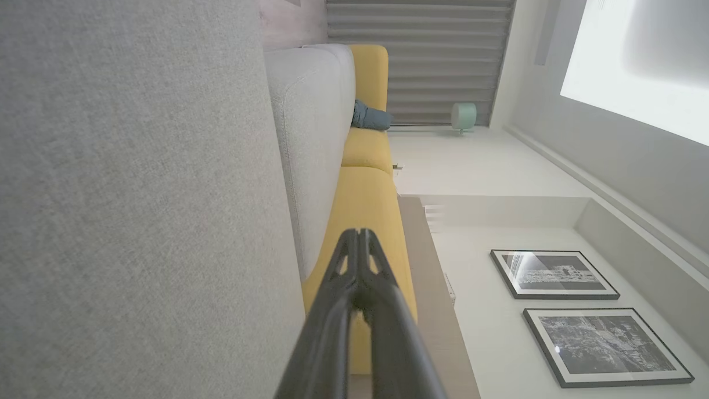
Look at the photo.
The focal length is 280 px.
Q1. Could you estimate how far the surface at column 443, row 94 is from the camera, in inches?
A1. around 145.1 in

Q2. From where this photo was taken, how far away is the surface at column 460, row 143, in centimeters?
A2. around 318.5 cm

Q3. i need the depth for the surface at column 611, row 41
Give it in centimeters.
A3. around 223.5 cm

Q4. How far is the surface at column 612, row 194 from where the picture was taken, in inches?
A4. around 80.3 in

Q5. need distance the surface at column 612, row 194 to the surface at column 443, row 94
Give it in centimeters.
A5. around 223.9 cm

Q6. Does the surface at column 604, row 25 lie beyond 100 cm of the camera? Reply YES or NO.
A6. YES

